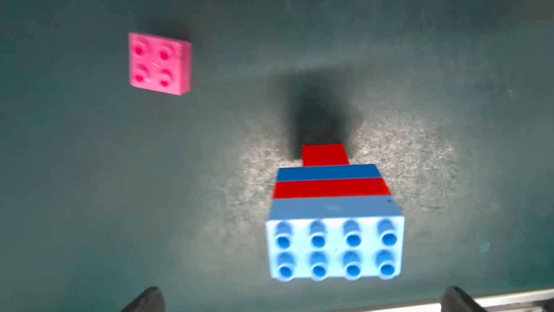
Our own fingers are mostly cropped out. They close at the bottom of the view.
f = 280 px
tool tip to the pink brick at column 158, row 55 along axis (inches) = 5
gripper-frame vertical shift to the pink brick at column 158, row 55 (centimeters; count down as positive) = -6
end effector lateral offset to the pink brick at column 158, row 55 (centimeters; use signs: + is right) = -9
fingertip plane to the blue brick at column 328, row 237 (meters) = 0.04
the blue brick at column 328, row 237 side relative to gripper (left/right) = right
